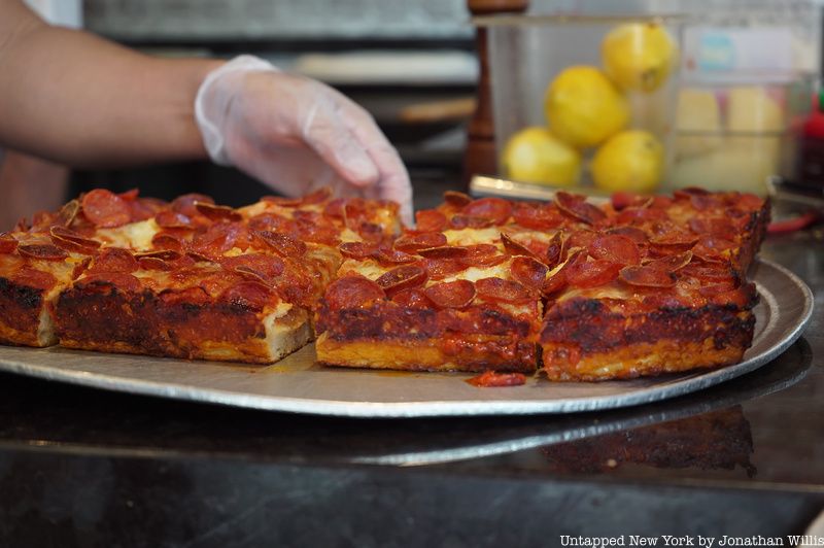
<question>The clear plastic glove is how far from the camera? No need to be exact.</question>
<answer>Maybe 110 centimeters.</answer>
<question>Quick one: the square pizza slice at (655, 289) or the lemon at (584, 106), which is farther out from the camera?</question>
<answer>The lemon lies farther out.</answer>
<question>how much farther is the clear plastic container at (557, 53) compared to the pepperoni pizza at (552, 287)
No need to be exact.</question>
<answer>Estimated 47 centimeters.</answer>
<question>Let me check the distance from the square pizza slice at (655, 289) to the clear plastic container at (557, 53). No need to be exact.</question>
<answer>53 centimeters</answer>
